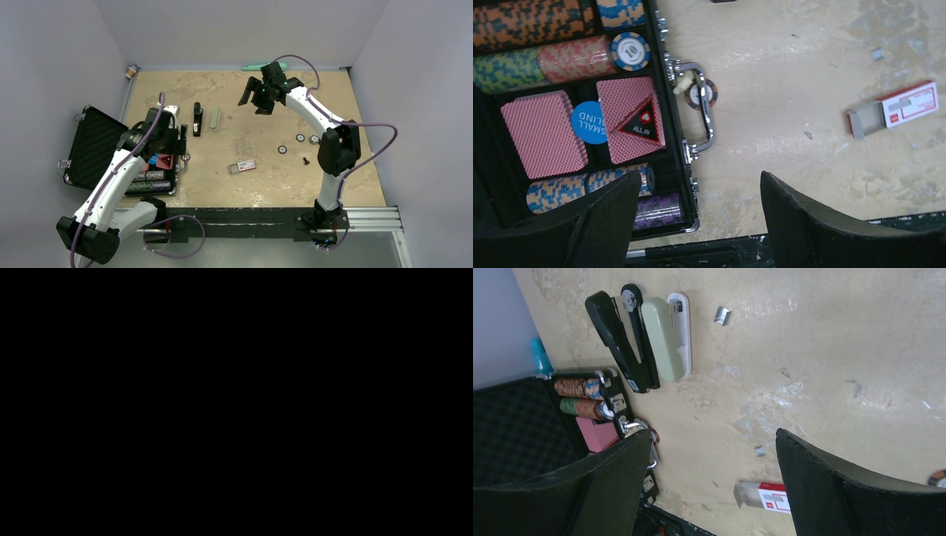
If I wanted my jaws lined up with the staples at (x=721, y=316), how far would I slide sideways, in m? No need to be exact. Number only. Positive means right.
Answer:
0.01
